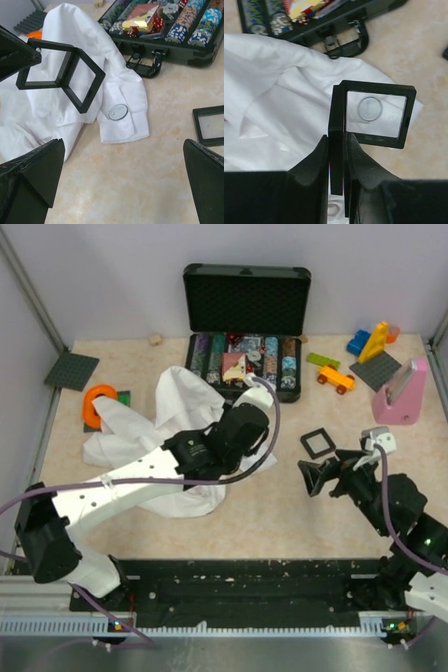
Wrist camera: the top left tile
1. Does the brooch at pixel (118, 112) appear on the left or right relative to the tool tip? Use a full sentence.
To bring the tool in line with the brooch at pixel (118, 112), nudge it left.
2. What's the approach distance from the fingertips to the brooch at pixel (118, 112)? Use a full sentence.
Along where the gripper points, the separation between its tips and the brooch at pixel (118, 112) is 8.0 inches.
